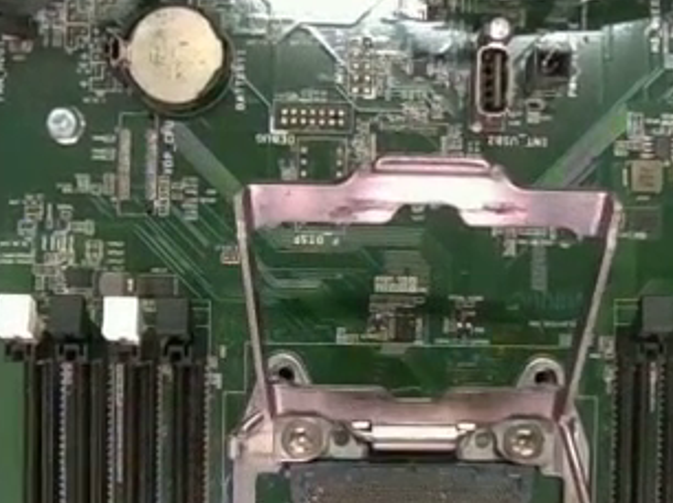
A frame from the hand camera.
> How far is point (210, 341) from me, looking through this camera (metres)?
From where the picture was taken, point (210, 341) is about 0.189 metres away.
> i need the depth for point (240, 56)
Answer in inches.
From where the picture was taken, point (240, 56) is about 7.5 inches away.
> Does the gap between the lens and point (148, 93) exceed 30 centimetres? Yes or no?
No
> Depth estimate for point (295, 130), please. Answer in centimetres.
The camera is separated from point (295, 130) by 19.0 centimetres.
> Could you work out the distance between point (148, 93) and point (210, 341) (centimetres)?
The Euclidean distance from point (148, 93) to point (210, 341) measures 5.3 centimetres.
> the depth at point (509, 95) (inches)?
Point (509, 95) sits 6.9 inches from the camera.
